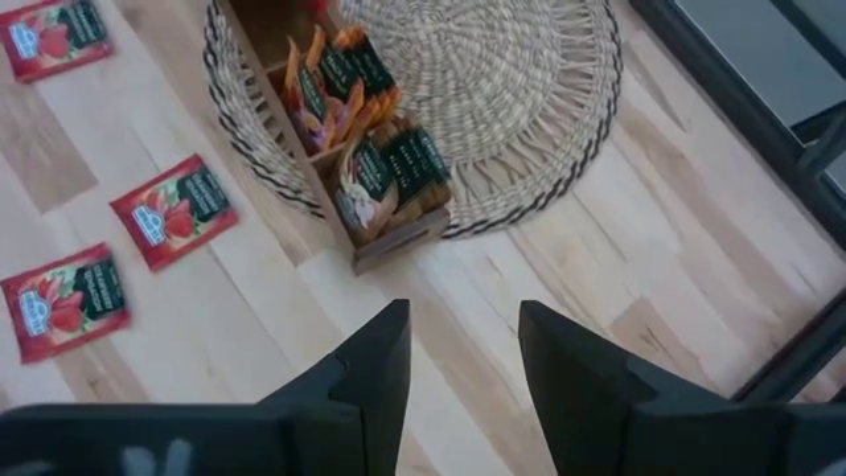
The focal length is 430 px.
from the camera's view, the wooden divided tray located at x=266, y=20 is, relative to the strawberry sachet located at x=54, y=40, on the right.
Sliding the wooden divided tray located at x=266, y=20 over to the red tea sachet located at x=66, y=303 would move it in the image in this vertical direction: down.
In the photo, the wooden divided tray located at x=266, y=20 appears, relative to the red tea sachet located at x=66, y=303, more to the right.
